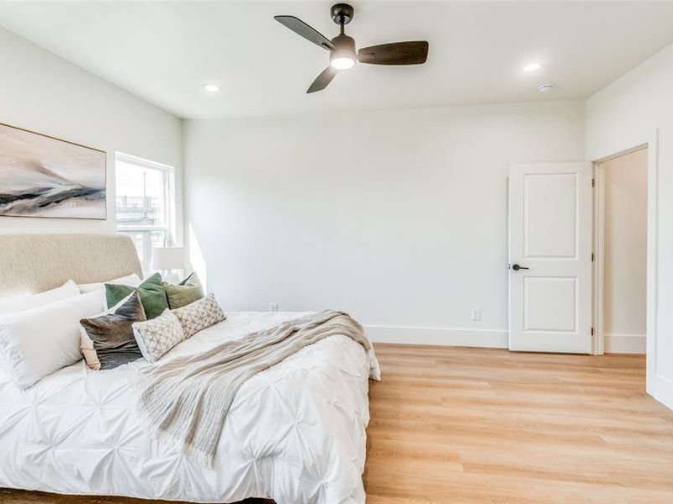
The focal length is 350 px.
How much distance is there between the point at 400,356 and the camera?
3578 mm

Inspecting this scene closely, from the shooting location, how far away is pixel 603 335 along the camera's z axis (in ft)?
11.7

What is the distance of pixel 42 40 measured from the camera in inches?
99.2

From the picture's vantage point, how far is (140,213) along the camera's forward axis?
3.77 meters

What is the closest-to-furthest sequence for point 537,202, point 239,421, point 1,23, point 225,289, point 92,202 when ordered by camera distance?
point 239,421
point 1,23
point 92,202
point 537,202
point 225,289

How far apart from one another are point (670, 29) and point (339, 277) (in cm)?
336

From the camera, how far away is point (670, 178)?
2460mm

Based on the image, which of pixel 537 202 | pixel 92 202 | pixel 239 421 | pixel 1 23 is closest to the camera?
pixel 239 421

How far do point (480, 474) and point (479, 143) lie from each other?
3154 millimetres

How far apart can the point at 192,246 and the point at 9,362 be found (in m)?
2.74

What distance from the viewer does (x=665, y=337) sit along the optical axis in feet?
8.33

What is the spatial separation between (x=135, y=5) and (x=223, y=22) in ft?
1.62

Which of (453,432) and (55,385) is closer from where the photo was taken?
(55,385)

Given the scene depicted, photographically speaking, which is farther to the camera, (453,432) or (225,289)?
(225,289)

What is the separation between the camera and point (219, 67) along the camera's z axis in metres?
2.91

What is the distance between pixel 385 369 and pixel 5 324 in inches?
104

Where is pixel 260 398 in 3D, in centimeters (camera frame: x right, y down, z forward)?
(-33, 65, 156)

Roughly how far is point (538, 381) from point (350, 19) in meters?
3.09

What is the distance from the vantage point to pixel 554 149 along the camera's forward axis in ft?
12.0

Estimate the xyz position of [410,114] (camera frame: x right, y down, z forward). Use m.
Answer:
(0.83, -1.53, 3.90)

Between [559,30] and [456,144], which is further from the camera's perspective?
[456,144]

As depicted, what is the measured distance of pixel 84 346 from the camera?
1978 mm

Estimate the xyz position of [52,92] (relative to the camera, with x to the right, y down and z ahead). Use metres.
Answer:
(-2.13, -1.20, 2.70)
